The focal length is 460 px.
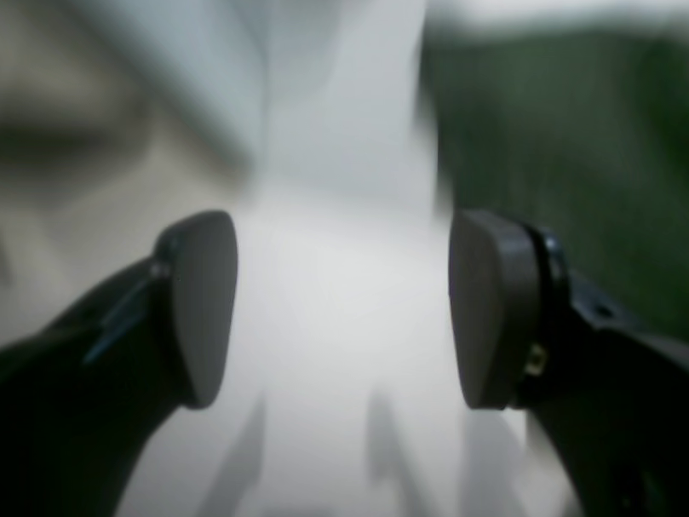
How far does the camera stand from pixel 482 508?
0.736 feet

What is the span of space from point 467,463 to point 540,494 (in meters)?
0.036

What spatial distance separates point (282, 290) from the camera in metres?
0.269

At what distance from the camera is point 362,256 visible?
0.268 meters

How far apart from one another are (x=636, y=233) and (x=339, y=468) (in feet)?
0.678

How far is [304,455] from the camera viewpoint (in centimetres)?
25.2

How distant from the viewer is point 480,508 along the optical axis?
22.4 centimetres

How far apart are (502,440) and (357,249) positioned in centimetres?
12.8

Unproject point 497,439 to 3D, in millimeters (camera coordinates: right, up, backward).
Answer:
(78, -93, -233)

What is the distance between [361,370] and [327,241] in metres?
0.076

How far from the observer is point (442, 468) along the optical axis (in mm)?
235

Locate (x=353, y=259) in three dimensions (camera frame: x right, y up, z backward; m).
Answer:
(0.005, -0.001, -0.269)

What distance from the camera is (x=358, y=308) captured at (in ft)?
0.867

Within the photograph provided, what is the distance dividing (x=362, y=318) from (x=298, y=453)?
81 millimetres

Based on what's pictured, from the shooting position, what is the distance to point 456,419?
0.791 feet

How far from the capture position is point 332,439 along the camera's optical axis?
0.251m

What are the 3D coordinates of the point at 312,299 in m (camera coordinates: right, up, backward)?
(-0.019, -0.024, -0.267)

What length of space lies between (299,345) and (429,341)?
0.241ft
